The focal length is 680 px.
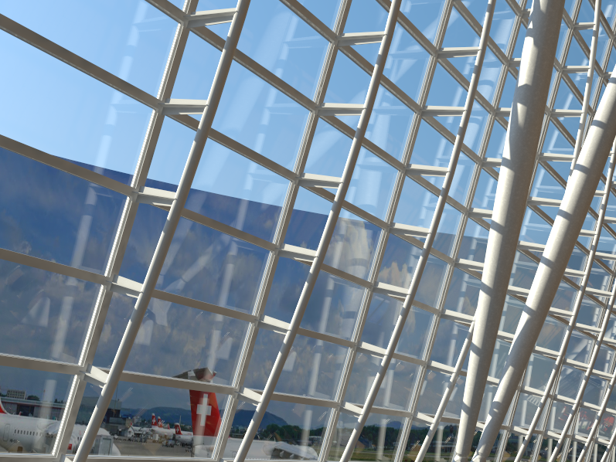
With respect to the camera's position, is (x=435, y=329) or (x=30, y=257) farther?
(x=435, y=329)

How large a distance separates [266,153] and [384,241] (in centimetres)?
342

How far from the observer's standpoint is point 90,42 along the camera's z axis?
767 centimetres

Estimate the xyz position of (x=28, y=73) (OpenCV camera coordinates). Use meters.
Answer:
(-2.91, -1.64, 7.18)

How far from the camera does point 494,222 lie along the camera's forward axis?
12.5 meters

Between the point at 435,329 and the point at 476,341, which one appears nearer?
the point at 476,341

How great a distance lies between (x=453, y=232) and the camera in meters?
14.4

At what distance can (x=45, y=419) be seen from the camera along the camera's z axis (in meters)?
7.74

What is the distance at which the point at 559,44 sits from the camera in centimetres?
1710

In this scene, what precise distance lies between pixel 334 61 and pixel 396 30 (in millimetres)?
1858

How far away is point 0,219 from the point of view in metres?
7.10

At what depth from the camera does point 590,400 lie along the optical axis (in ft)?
76.7

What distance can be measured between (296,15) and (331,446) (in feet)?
24.0

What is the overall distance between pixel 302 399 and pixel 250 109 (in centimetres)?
482

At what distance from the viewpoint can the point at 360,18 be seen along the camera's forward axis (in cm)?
1119

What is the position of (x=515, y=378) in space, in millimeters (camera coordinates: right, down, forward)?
(4194, 2998, 13711)

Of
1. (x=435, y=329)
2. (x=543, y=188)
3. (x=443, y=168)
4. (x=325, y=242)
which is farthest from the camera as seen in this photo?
(x=543, y=188)

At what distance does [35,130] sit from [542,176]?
13.4 metres

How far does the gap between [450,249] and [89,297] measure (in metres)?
8.53

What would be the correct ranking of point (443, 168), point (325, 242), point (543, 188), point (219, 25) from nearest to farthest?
point (219, 25) → point (325, 242) → point (443, 168) → point (543, 188)

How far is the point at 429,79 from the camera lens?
1280 cm

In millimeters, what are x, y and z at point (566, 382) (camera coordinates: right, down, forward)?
(8110, 4760, 21246)

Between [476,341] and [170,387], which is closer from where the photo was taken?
[170,387]
